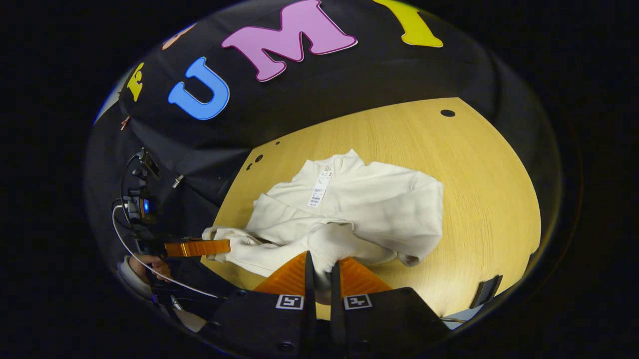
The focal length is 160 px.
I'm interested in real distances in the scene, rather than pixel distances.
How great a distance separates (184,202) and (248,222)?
60.3 cm

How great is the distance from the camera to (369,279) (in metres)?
0.084

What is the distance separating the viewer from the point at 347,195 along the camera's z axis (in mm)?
373

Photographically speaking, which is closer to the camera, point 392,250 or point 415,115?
point 392,250

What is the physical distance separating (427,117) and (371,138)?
0.233 metres

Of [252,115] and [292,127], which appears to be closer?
[252,115]

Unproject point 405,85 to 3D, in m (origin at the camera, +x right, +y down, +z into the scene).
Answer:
(0.296, -0.391, 0.401)

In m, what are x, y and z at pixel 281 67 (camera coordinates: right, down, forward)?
(-0.114, -0.384, 0.341)

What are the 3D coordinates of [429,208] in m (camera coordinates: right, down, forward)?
(0.196, 0.051, 0.237)

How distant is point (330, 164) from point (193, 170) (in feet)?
2.436

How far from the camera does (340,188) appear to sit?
1.310ft

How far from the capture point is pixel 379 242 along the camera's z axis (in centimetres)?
25.6

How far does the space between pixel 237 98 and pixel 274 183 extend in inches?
15.08

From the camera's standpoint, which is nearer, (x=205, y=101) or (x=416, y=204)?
(x=416, y=204)

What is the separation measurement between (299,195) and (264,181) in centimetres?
20.9

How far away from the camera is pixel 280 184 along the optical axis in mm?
495

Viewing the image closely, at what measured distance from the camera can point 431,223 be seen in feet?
0.720

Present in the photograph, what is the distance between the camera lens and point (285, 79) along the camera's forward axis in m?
0.399

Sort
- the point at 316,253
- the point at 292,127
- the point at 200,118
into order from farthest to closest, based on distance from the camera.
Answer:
the point at 292,127 > the point at 200,118 > the point at 316,253

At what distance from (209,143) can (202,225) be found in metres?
0.588

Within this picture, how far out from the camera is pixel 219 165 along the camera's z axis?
0.758m

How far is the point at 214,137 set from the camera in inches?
24.40

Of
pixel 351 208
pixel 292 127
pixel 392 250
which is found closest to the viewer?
pixel 392 250
